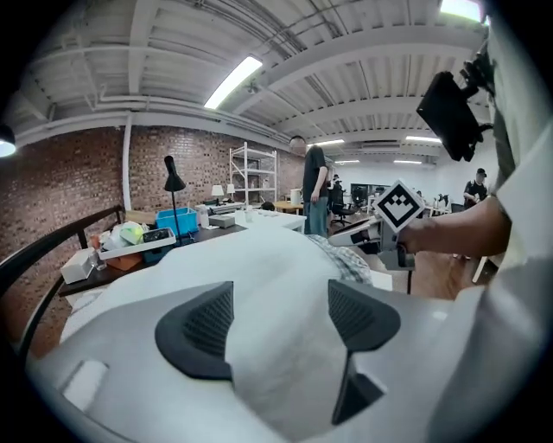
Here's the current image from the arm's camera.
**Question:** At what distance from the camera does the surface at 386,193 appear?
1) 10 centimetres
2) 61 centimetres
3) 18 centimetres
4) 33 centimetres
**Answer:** 3

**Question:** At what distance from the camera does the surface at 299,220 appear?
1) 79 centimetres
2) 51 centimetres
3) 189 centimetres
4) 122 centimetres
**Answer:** 4

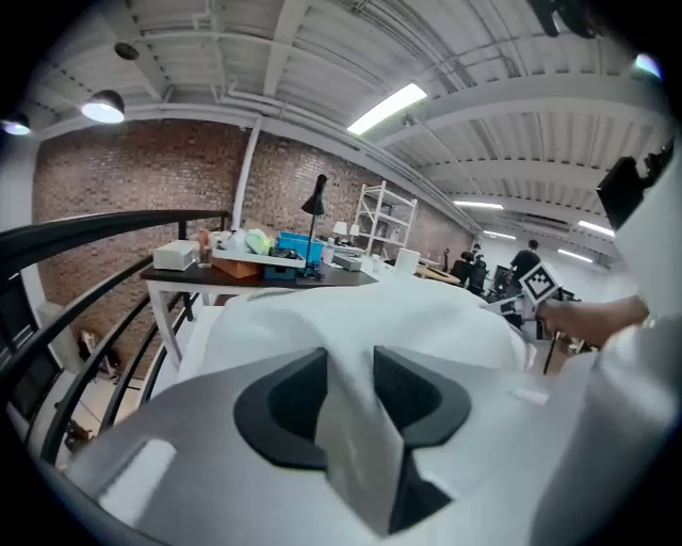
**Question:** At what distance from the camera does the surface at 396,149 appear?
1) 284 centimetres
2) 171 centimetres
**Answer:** 1

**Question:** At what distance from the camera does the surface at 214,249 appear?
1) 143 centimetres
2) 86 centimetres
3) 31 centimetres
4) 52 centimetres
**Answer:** 4

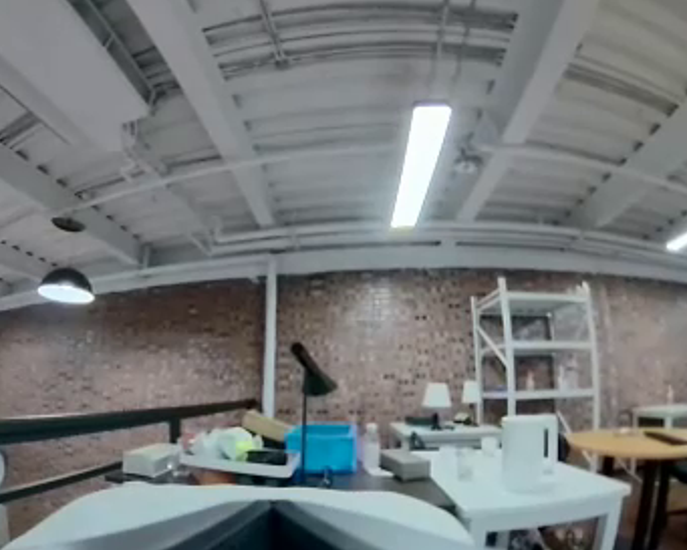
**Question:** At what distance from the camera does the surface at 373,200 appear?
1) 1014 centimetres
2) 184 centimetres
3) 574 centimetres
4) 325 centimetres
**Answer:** 4

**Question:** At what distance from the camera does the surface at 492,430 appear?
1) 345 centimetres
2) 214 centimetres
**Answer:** 2

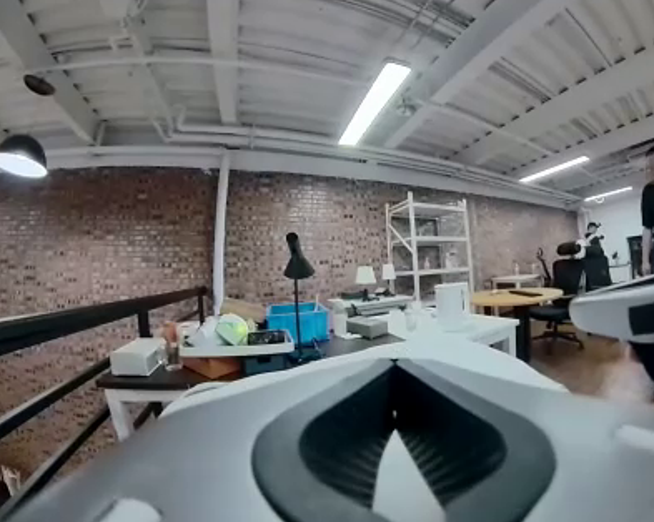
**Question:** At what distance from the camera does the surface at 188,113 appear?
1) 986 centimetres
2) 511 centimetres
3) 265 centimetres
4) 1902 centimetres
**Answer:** 3

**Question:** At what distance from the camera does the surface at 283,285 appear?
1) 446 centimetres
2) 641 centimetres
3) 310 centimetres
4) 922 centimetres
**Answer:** 3

